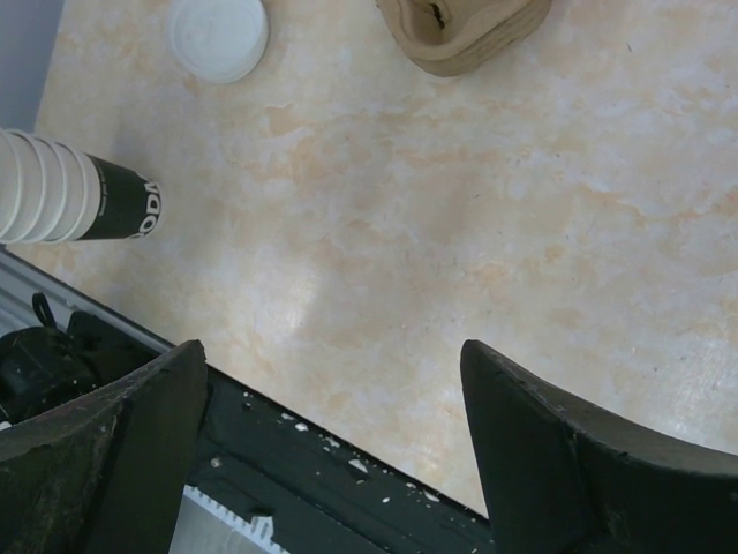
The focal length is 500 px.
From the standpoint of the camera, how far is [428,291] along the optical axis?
407 millimetres

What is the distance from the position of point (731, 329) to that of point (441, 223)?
209 mm

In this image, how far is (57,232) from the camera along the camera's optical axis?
0.39 m

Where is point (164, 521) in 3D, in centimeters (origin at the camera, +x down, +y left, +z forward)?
(5.6, 4.7, 11.0)

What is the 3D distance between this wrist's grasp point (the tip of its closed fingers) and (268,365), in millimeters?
327

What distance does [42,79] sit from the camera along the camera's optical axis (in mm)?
607

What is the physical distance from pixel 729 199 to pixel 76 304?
1.997 feet

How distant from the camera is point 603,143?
363mm

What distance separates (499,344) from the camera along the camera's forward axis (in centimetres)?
38.8

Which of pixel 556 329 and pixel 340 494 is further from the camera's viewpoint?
pixel 340 494

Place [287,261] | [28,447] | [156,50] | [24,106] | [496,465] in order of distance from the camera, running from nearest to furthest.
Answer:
[28,447] → [496,465] → [287,261] → [156,50] → [24,106]

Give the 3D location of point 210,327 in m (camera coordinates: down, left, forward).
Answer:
(0.049, 0.155, 0.481)

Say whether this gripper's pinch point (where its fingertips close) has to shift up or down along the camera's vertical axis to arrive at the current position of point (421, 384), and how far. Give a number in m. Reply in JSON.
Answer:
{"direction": "down", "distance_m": 0.067}

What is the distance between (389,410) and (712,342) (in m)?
0.24

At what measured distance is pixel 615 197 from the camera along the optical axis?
14.19 inches

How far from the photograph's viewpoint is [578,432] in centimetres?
8.3

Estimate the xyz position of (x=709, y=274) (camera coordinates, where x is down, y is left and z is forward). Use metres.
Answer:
(-0.002, -0.228, 0.341)

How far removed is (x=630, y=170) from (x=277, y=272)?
0.963ft

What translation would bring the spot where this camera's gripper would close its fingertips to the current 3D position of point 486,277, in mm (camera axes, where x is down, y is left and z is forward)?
(-21, -101, 243)

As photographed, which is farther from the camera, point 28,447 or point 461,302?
point 461,302

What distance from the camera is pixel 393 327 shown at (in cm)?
41.7

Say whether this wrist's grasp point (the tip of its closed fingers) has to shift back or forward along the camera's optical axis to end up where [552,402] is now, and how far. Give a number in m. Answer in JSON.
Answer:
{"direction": "back", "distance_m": 0.051}

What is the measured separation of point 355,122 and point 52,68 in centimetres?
39.3

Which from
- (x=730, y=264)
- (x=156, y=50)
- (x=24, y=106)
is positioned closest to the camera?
(x=730, y=264)

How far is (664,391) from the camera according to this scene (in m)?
0.35

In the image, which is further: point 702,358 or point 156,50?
point 156,50

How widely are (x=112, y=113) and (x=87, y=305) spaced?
21.2cm
